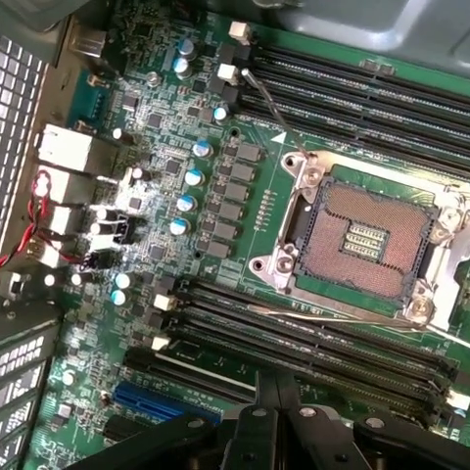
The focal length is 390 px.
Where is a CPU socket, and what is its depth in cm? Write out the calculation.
Position in the image: (394, 250)
Opposite edges: (285, 215), (454, 270)
Size in the image = sqrt((454 - 285)**2 + (270 - 215)**2) = 178 px
True size ~ 8.4 cm
Distance from the camera = focal length * true size / size in the image = 390 * 8.4 / 178 = 18.4 cm
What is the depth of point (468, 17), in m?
0.147
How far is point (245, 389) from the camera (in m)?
0.200
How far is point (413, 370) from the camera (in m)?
0.191
